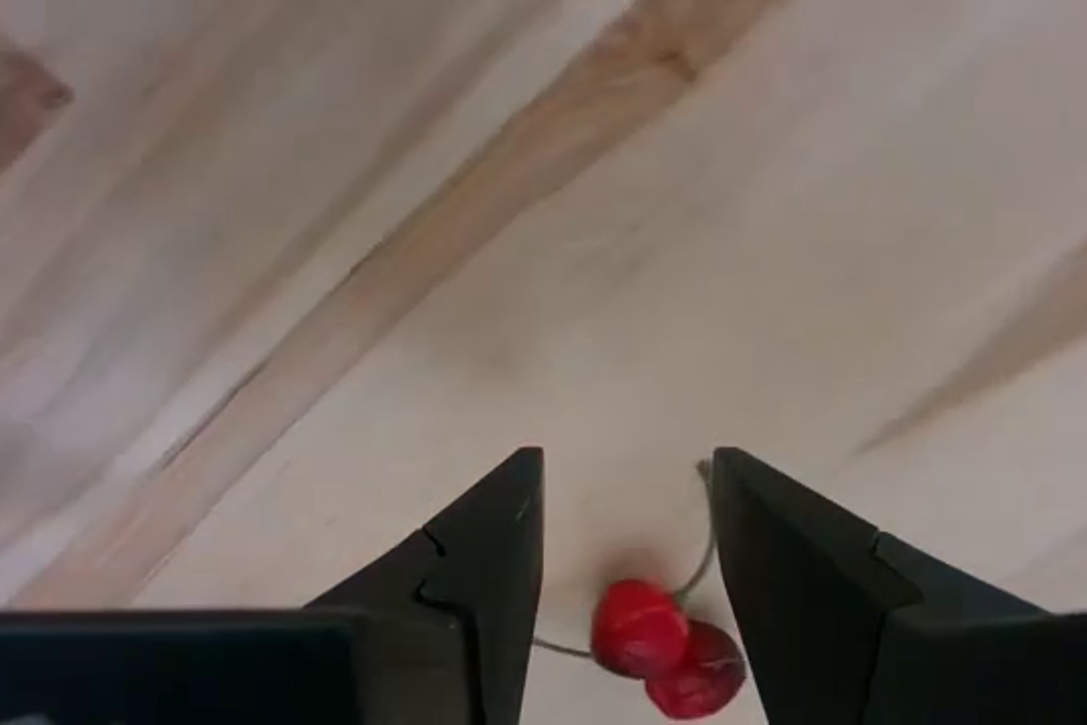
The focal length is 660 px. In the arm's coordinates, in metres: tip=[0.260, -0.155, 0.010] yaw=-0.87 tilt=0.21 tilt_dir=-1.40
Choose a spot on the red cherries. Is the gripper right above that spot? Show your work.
Red cherries: at (665, 645)
Spot straight below the gripper: (606, 403)
Gap right in the image ≈ 0.010 m
Gap up in the image ≈ -0.052 m
Image right, in the arm's axes = (cos(yaw), sin(yaw)) = (cos(-0.87), sin(-0.87)) = (0.645, -0.764)
Image up, in the arm's axes = (-sin(yaw), cos(yaw)) = (0.764, 0.645)
Move = gap right × image right + gap up × image up = 0.010 × (0.645, -0.764) + (-0.052) × (0.764, 0.645) = (-0.033, -0.041) m
Target = tip + move = (0.260, -0.155) + (-0.033, -0.041) = (0.227, -0.196) m
Distance to move = √((-0.033)² + (-0.041)²) = 0.053 m
Lined up (within 0.02 m)? 0.053 ≥ 0.02, so no
